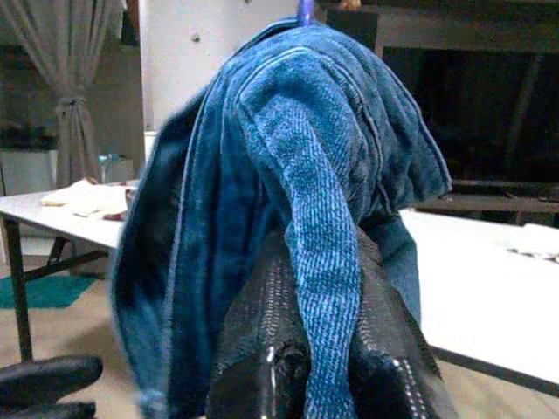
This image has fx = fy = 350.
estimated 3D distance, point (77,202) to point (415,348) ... 104cm.
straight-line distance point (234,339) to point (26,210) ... 109cm.
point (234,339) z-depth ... 6cm.
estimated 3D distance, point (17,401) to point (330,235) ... 22cm.
